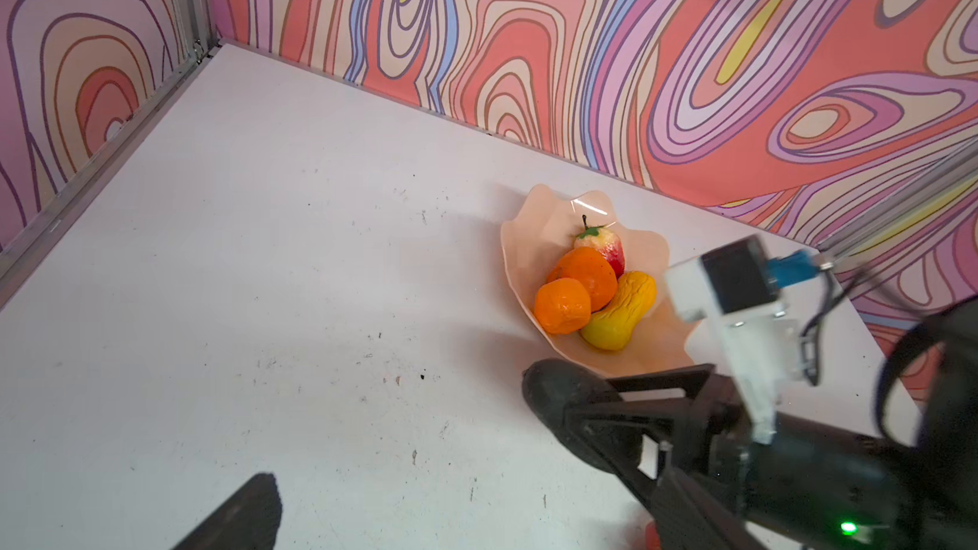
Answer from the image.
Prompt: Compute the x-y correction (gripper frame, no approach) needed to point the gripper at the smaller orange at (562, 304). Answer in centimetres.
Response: 10.6 to the right and 11.7 down

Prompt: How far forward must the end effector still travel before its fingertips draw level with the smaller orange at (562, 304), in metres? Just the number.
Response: 0.279

